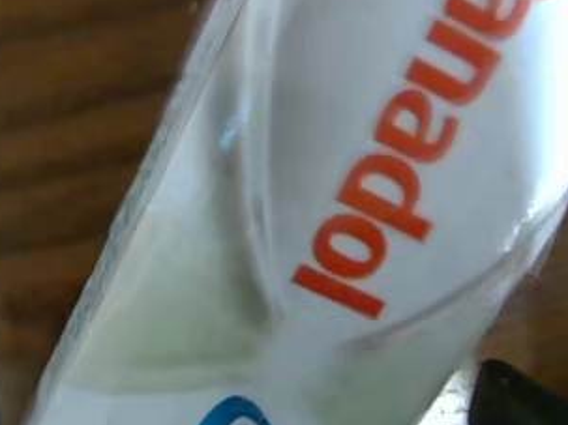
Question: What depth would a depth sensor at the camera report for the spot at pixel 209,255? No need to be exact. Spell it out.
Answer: Three inches.

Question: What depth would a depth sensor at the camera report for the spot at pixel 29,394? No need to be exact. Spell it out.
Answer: Four inches.

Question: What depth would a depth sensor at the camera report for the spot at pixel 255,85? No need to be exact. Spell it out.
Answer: Three inches.

